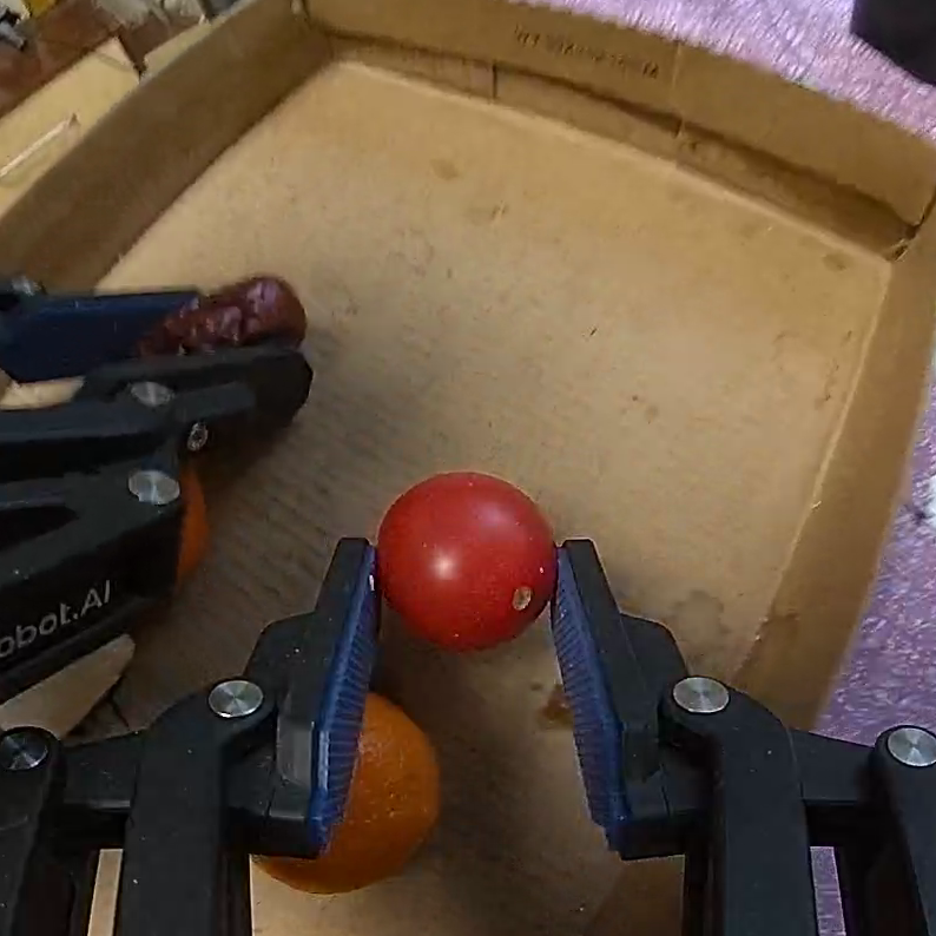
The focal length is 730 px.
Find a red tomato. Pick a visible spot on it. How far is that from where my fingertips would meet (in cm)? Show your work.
Where the fingertips would meet: pixel (465, 574), depth ≈ 12.9 cm
Red tomato: pixel (463, 548), depth ≈ 10.8 cm
Ahead = object depth − fingertip depth = 10.8 − 12.9 = -2.1 cm
Right of the fingertips ≈ 0.0 cm
Down from the fingertips ≈ -1.0 cm
Distance = √(ahead² + right² + down²) = √((-2.1)² + 0.0² + (-1.0)²) = 2.3 cm
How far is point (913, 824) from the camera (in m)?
0.052
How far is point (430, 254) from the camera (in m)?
0.180
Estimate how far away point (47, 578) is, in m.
0.066
